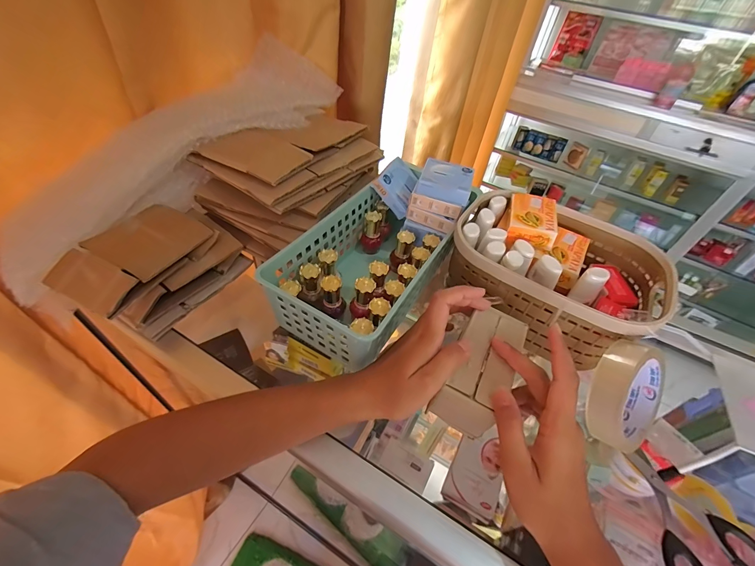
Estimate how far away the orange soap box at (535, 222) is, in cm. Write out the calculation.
Edges: (535, 195), (535, 249)
Physical size ≈ 6.4 cm
Size in pixels = 249 - 195 = 54 px
Focal length ≈ 320 px
Distance from the camera = focal length · physical size / size in pixels = 320 · 6.4 / 54 = 37.9 cm
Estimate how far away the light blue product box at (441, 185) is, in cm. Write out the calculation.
Edges: (416, 181), (469, 198)
Physical size ≈ 7.0 cm
Size in pixels = √((469 - 416)² + (198 - 181)²) = 56 px
Distance from the camera = focal length · physical size / size in pixels = 320 · 7.0 / 56 = 40.0 cm
